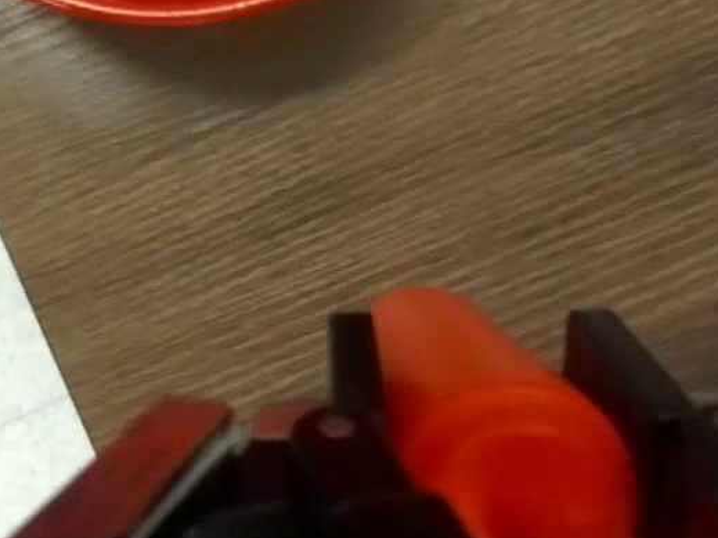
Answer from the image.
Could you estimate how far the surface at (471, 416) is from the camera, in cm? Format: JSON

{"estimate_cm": 13}

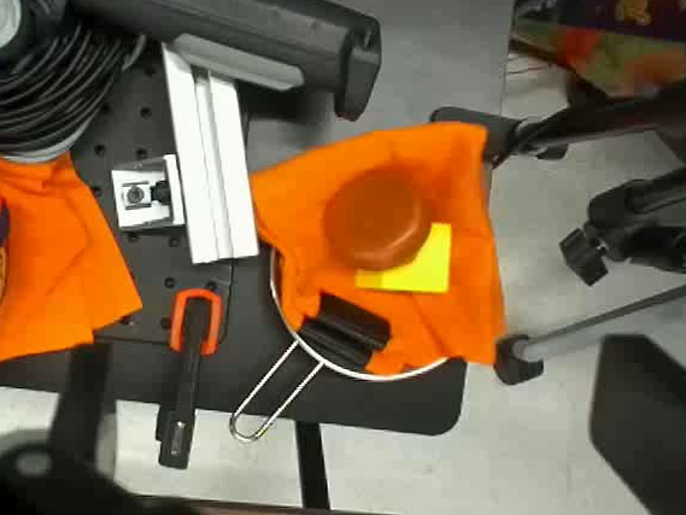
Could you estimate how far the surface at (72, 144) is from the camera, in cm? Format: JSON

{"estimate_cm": 51}

